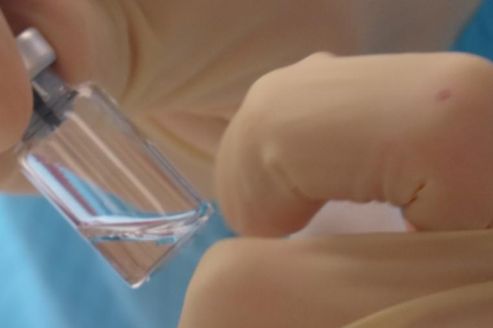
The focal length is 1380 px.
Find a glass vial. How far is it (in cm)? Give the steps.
Location: (103, 171)
Edge pixels: (17, 36), (168, 258)
Size in pixels = sqrt((168 - 17)^2 + (258 - 36)^2) = 268 px
Physical size: about 3.4 cm
Distance from the camera = focal length * physical size / size in pixels = 1380 * 3.4 / 268 = 17.5 cm
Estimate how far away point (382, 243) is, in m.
0.140
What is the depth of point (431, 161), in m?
0.135
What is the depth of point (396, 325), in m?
0.137
